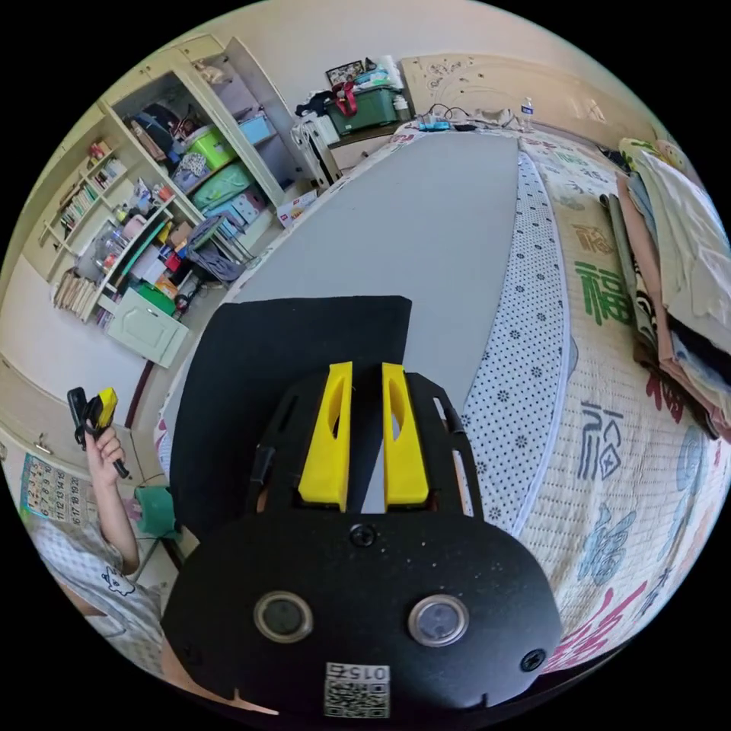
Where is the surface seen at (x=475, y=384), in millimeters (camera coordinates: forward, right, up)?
(184, 100, -10)

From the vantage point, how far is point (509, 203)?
26.7 centimetres

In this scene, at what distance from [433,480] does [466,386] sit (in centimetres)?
14.3

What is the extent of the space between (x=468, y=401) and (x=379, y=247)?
268 mm

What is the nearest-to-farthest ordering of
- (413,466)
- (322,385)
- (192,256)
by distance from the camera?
(413,466)
(322,385)
(192,256)

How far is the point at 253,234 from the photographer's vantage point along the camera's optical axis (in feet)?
5.953

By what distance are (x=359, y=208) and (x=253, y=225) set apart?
2160mm

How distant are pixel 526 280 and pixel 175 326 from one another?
238.8 centimetres

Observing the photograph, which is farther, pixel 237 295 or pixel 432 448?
pixel 237 295

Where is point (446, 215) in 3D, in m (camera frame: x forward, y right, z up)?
(0.296, 0.136, 0.269)

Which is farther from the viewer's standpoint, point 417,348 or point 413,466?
point 417,348

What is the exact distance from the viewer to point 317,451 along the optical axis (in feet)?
0.236

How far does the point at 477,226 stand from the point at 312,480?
1.246 ft

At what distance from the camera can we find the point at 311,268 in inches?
13.55

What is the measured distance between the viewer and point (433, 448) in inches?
2.87

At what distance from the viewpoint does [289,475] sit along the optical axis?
6.4cm

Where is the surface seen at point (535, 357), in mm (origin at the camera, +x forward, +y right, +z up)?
(173, 165, 15)

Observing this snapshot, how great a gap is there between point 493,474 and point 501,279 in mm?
214

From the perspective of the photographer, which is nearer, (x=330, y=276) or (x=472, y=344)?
(x=472, y=344)

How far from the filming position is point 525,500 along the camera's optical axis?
133 millimetres

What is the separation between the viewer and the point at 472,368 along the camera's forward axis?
190mm

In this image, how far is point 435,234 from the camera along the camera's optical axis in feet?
0.924

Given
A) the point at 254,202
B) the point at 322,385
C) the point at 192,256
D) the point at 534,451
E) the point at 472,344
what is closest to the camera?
the point at 322,385
